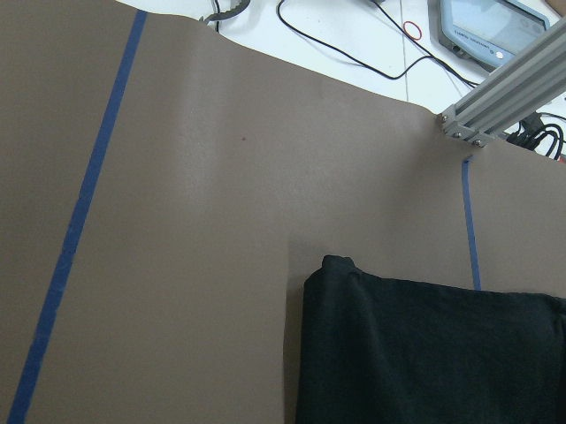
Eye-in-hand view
Between the surface at [173, 64] and the surface at [324, 13], the more distant from the lens is the surface at [324, 13].
Given the surface at [481, 331] and the surface at [416, 54], the farther one from the lens is the surface at [416, 54].
Along the camera's viewing axis, the surface at [271, 106] is 430 mm out.
Along the camera's viewing axis, the surface at [527, 345] is 436 mm out.
